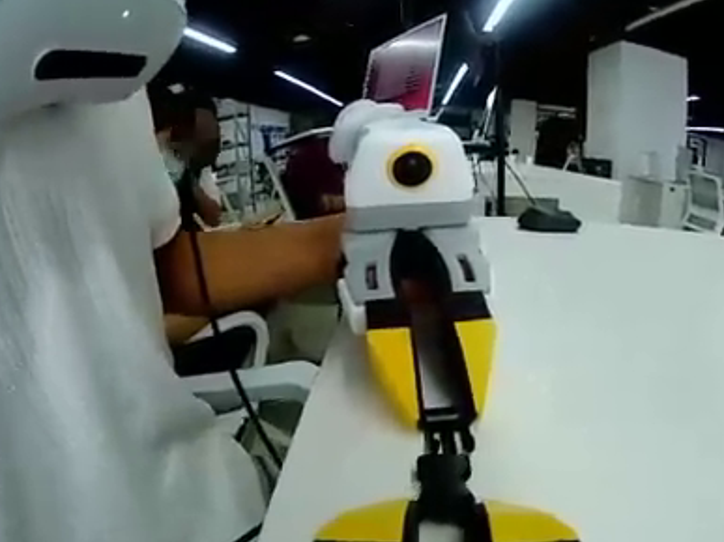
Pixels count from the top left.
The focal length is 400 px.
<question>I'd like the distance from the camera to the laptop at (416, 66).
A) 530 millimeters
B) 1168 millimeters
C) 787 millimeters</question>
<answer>C)</answer>
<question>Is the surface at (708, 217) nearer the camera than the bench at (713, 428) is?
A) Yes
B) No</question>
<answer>B)</answer>
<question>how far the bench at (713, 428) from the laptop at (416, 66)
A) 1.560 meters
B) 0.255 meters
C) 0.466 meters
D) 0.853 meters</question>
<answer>D)</answer>
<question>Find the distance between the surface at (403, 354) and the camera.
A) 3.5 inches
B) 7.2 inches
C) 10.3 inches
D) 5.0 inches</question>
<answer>B)</answer>
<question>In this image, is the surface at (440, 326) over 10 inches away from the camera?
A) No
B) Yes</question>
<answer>A)</answer>
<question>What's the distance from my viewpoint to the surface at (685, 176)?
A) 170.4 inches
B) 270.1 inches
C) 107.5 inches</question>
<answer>C)</answer>
